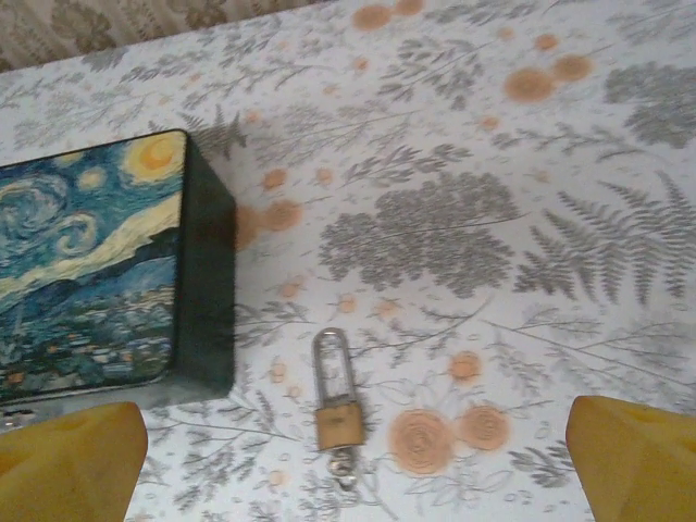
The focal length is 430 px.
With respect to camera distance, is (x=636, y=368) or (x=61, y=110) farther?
(x=61, y=110)

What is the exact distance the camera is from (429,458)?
0.264 meters

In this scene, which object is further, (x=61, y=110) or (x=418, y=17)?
(x=61, y=110)

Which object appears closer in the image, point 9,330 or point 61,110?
point 9,330

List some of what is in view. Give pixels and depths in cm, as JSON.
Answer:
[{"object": "padlock", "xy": [339, 418], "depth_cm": 27.0}, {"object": "tin box", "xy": [97, 272], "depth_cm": 25.8}]

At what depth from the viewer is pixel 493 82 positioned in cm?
37.7

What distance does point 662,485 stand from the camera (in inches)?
2.64

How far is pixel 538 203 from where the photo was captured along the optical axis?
321 mm

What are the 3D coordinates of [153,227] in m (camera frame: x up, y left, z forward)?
(0.021, 0.124, 0.265)

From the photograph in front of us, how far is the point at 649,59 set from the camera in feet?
1.177

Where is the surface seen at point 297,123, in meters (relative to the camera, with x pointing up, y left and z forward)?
(0.128, 0.050, 0.396)

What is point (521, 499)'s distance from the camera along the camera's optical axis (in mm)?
246

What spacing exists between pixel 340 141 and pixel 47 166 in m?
0.227

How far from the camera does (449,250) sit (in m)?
0.318

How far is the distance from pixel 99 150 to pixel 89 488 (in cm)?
29.0

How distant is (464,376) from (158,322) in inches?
7.60

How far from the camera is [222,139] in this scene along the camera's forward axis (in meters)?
0.403

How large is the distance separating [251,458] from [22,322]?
0.165 m
